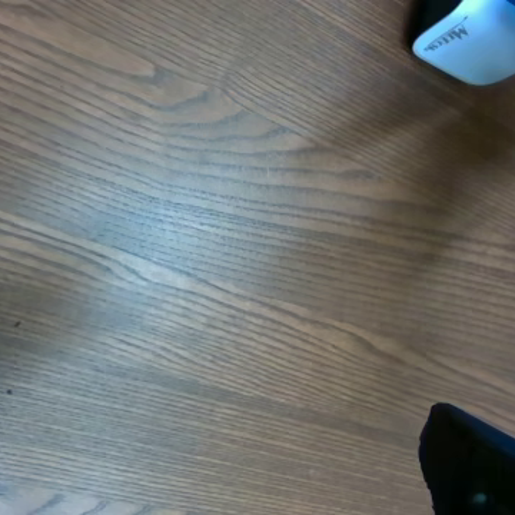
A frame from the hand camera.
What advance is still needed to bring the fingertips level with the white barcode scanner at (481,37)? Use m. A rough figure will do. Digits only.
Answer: 0.30
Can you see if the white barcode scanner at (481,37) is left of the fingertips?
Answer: no
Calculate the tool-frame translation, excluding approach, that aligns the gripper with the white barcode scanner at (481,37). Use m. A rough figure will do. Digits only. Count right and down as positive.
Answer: (0.20, -0.07)
